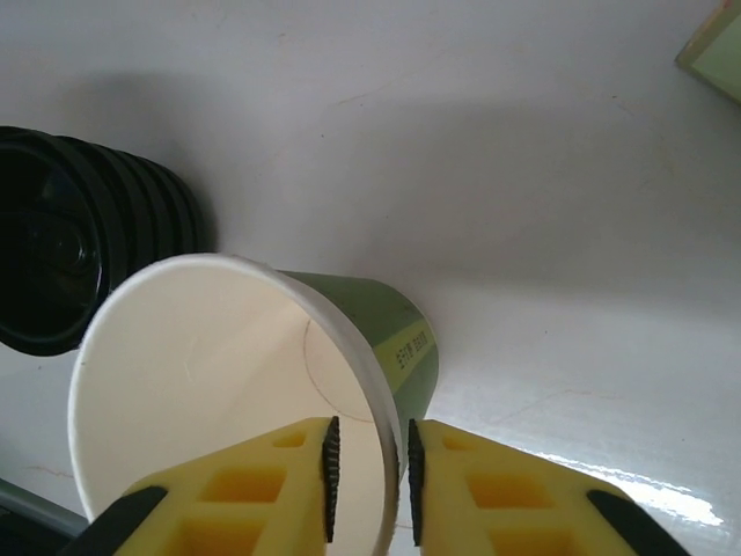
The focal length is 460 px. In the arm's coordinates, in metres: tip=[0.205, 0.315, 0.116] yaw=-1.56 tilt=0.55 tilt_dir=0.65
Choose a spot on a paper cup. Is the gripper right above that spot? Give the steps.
Paper cup: at (214, 350)
Spot straight below the gripper: (413, 399)
Error right in the image ≈ -0.069 m
Error up in the image ≈ 0.007 m
Image right, in the arm's axes = (cos(yaw), sin(yaw)) = (cos(-1.56), sin(-1.56)) = (0.011, -1.000)
Image up, in the arm's axes = (-sin(yaw), cos(yaw)) = (1.000, 0.011)
Move = error right × image right + error up × image up = -0.069 × (0.011, -1.000) + 0.007 × (1.000, 0.011) = (0.006, 0.069) m
Goal = tip + move = (0.205, 0.315) + (0.006, 0.069) = (0.211, 0.384) m
Length of the move = √(0.006² + 0.069²) = 0.069 m
Lined up (within 0.02 m)? 0.069 ≥ 0.02, so no
